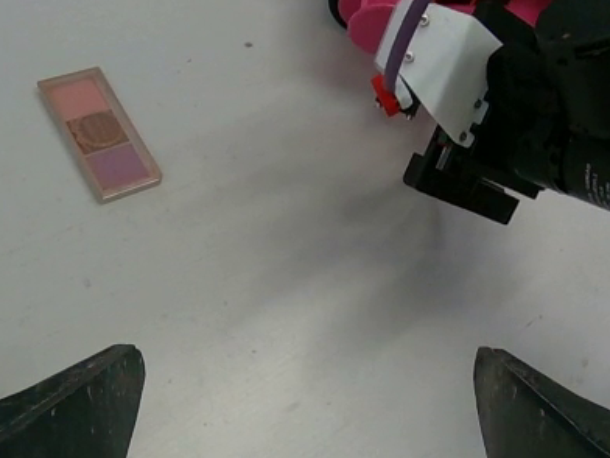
[request] Left or right of the claw is the palette? Tell me briefly.
[reply] Looks like left.
[request] Teleop check — nudging the hand 45 centimeters forward, would it still be short of the palette? Write 1 for yes and 0 for no.
[reply] 0
